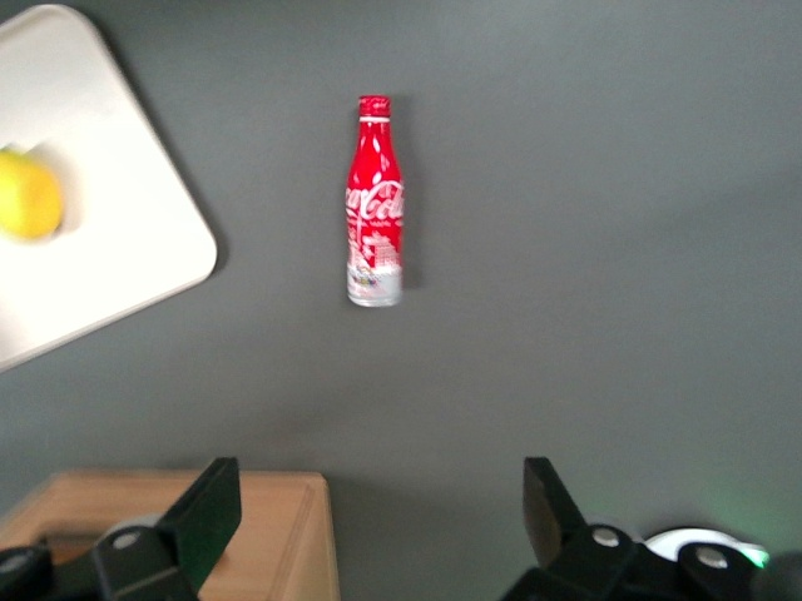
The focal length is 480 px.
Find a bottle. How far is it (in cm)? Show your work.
Location: (375, 207)
Opposite edges: (374, 95), (374, 307)
Size in pixels = 307 - 95 = 212 px
Actual size ~ 18.2 cm
Depth = focal length * actual size / size in pixels = 480 * 18.2 / 212 = 41.2 cm
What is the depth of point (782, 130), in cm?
43.7
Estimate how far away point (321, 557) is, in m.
0.537
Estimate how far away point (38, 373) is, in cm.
52.1
